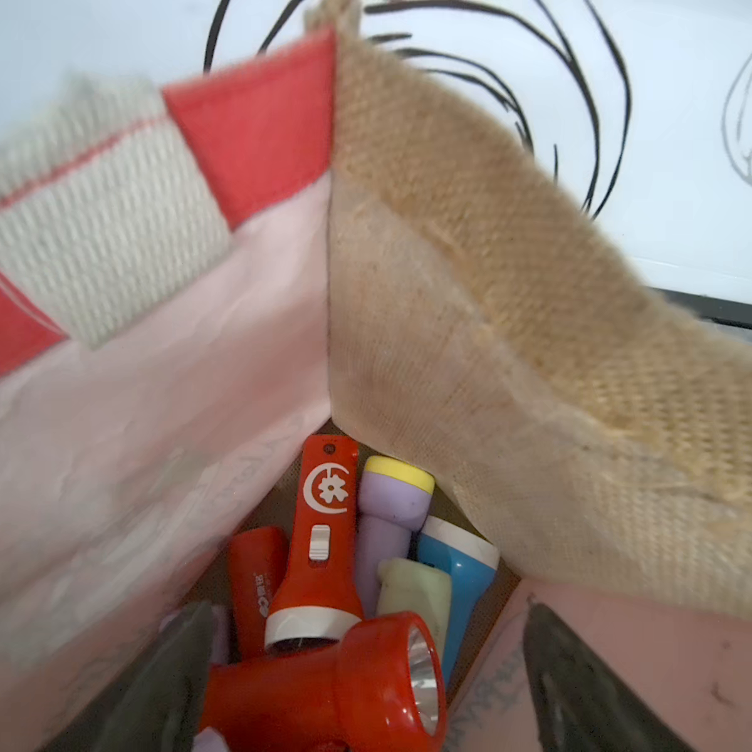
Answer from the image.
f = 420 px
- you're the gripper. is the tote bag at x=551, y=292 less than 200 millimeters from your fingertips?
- yes
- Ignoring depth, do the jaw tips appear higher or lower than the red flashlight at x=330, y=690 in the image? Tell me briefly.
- The jaw tips are higher in the image.
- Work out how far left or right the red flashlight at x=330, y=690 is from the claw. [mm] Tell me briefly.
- 15 millimeters left, roughly.
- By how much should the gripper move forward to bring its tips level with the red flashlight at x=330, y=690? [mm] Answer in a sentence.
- The red flashlight at x=330, y=690 is 34 millimeters ahead.
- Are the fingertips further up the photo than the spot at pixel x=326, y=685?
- Yes.
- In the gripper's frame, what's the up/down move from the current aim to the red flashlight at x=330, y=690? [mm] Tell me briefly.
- About 89 millimeters down.
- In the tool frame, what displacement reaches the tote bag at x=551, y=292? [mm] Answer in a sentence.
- The gripper should go 35 millimeters right, 66 millimeters up and 16 millimeters forward.
